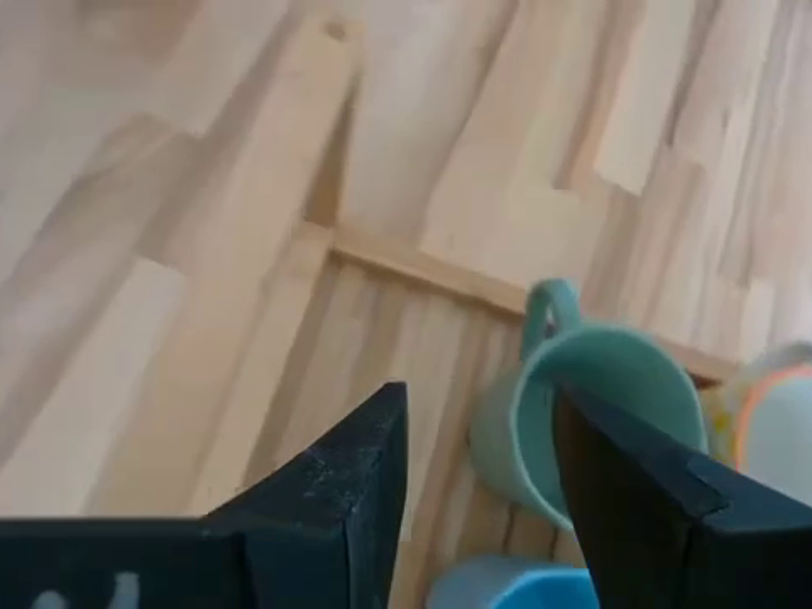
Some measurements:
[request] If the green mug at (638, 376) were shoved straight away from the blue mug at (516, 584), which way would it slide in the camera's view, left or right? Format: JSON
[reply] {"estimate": "right"}
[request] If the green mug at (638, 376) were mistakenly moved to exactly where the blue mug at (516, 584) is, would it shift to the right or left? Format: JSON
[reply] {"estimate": "left"}
